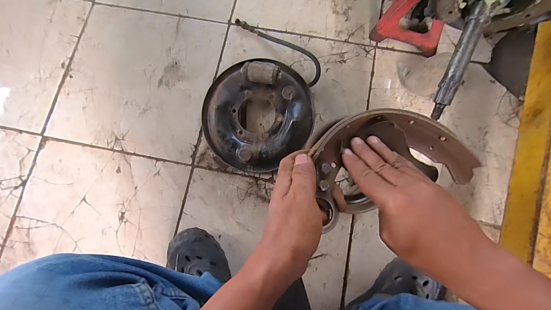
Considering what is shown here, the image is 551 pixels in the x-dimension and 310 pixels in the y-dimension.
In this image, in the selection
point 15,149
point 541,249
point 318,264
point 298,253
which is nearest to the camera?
point 298,253

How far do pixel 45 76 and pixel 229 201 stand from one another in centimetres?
59.2

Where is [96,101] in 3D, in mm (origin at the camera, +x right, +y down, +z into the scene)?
(-467, -140, 668)

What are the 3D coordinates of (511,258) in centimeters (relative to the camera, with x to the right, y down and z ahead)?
(18.2, 8.0, 19.8)

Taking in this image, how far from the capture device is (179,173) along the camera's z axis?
634mm

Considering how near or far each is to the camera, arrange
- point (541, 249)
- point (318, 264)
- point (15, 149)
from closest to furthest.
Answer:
point (541, 249) → point (318, 264) → point (15, 149)

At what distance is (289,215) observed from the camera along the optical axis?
22.7 cm

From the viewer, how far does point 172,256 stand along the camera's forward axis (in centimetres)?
55.5

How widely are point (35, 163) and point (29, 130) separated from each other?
0.288 feet

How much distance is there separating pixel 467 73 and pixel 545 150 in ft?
0.886

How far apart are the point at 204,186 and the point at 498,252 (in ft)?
1.816

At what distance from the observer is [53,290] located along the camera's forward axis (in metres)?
0.203

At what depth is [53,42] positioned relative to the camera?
0.690 m

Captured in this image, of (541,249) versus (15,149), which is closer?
(541,249)

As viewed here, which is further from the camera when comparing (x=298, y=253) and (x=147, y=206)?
(x=147, y=206)

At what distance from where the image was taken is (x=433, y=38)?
0.623 meters

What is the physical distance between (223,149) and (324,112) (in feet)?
0.896

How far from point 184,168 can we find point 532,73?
2.619ft

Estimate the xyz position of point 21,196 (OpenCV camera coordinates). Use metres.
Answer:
(-0.633, 0.103, 0.638)

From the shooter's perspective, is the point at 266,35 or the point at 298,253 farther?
the point at 266,35

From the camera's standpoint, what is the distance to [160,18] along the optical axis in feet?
2.277

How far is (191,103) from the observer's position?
2.173ft

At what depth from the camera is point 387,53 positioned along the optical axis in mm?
675
